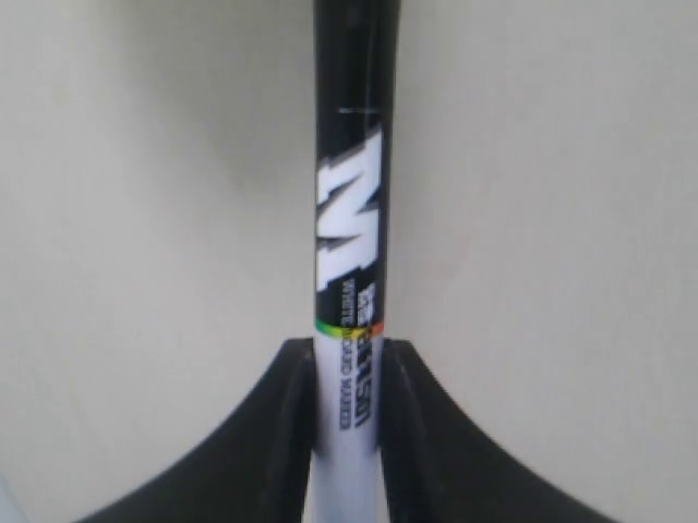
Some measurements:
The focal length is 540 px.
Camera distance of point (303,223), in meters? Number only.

0.157

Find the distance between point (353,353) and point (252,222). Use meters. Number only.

0.074

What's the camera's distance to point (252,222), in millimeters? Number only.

163

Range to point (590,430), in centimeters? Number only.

15.4

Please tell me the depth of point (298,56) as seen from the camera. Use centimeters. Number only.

13.4

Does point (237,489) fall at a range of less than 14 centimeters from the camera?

Yes

